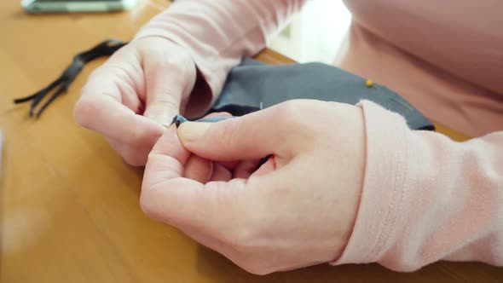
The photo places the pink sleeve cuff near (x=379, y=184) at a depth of 262 mm.
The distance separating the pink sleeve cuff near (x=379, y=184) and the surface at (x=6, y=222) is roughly 284 mm.
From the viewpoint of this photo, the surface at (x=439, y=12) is 377 mm away.
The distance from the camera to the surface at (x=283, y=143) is 277 mm.
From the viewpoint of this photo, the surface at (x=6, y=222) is 368 mm away.
